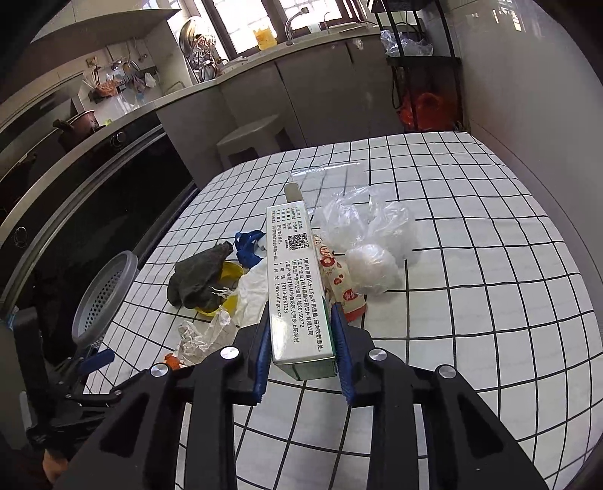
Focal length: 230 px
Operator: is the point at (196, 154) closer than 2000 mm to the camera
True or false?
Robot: True.
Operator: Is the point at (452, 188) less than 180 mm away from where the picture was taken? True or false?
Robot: False.
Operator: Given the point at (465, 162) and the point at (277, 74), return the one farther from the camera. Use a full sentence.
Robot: Of the pair the point at (465, 162) and the point at (277, 74), the one farther out is the point at (277, 74).
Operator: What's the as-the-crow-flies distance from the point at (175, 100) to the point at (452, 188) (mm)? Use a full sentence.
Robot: The segment joining the point at (175, 100) and the point at (452, 188) has a length of 1053 mm.
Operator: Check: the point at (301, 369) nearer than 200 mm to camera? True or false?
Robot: True.
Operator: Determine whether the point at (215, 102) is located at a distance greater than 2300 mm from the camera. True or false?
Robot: False.
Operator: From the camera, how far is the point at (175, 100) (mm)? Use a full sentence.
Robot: From the lens, the point at (175, 100) is about 713 mm away.
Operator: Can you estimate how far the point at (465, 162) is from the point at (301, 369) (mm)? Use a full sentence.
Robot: The point at (301, 369) and the point at (465, 162) are 398 mm apart.
